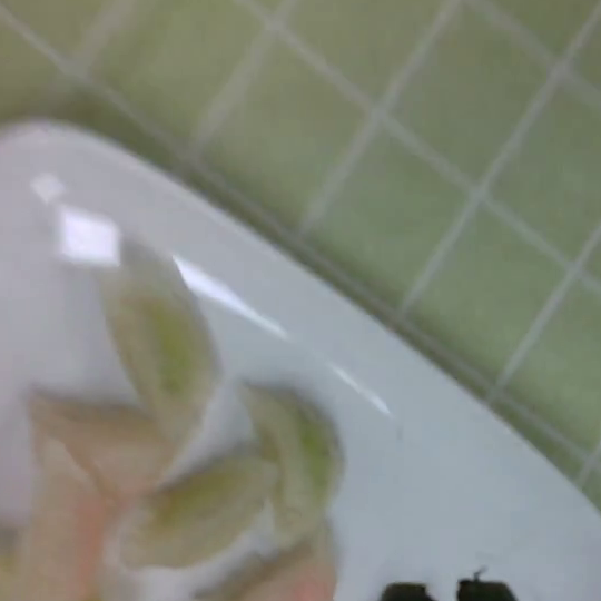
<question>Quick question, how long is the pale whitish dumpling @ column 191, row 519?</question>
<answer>Looks like 53 mm.</answer>
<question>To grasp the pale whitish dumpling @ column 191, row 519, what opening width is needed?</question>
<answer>24 mm wide.</answer>
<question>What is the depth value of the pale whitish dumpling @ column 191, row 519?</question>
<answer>Maybe 306 mm.</answer>
